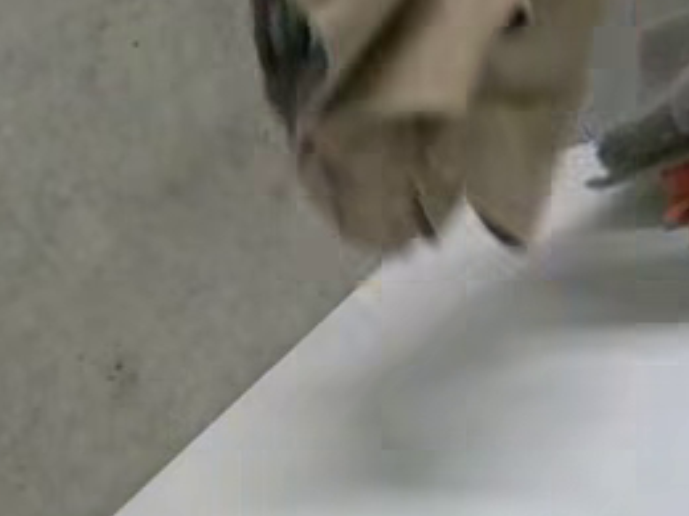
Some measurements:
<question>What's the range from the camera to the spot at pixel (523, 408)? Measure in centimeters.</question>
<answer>The camera is 56.3 centimeters from the spot at pixel (523, 408).</answer>
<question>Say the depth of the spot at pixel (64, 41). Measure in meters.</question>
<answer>It's 0.716 meters away.</answer>
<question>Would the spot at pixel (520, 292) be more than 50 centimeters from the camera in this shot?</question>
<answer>yes</answer>
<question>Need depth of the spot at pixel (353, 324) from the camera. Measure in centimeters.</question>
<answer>The depth is 80.3 centimeters.</answer>
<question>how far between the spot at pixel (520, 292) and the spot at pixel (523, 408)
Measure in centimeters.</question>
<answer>Around 15.3 centimeters.</answer>
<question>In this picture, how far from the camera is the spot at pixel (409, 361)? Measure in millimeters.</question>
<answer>Maybe 690 millimeters.</answer>
